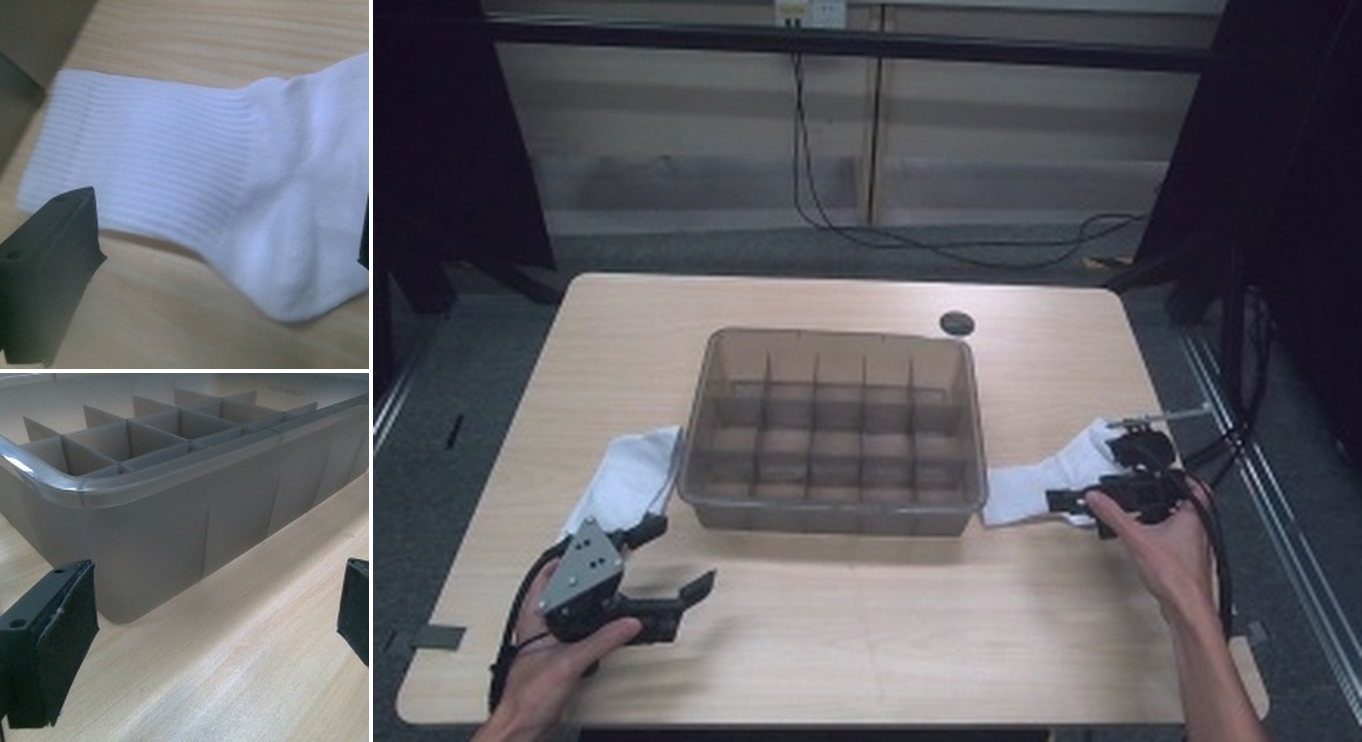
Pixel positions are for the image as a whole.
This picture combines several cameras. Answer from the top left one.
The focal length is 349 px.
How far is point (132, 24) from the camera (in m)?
0.17
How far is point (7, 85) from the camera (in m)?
0.15
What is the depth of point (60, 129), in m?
0.17
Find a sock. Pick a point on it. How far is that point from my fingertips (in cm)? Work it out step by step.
Where the fingertips would meet: at (225, 211), depth ≈ 11.2 cm
Sock: at (276, 167), depth ≈ 14.1 cm
Ahead = object depth − fingertip depth = 14.1 − 11.2 = 2.9 cm
Right of the fingertips ≈ 2.3 cm
Down from the fingertips ≈ -1.5 cm
Distance = √(ahead² + right² + down²) = √(2.9² + 2.3² + (-1.5)²) = 4.0 cm
